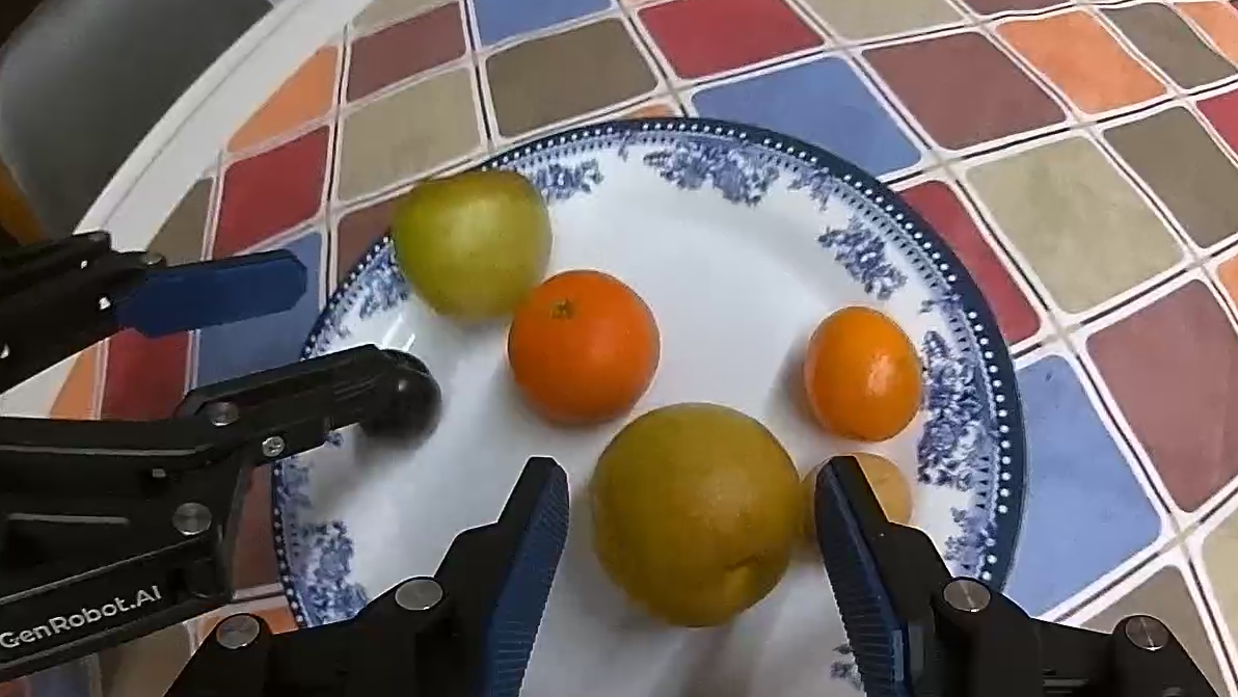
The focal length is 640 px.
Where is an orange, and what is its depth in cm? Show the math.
Position in the image: (580, 338)
Opposite edges: (567, 271), (600, 420)
Size in the image = √((600 - 567)² + (420 - 271)²) = 153 px
True size ≈ 4.0 cm
Distance = focal length × true size / size in the image = 640 × 4.0 / 153 = 16.7 cm
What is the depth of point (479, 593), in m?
0.078
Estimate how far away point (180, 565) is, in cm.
6.9
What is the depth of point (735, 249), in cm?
19.9
